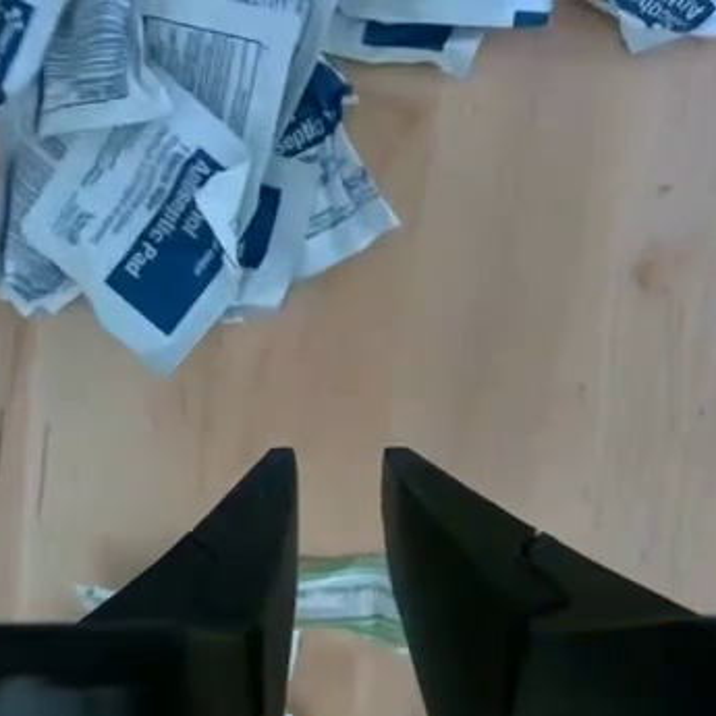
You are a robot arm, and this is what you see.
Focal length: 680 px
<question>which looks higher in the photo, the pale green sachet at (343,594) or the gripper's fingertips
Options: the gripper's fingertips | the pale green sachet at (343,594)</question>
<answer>the gripper's fingertips</answer>
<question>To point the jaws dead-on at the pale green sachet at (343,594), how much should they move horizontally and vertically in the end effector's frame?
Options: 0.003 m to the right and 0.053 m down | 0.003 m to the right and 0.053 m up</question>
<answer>0.003 m to the right and 0.053 m down</answer>
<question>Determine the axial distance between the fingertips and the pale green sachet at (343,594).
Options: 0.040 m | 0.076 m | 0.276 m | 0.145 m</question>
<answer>0.040 m</answer>
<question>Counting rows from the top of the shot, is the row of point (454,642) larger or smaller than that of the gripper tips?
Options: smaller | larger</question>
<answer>larger</answer>
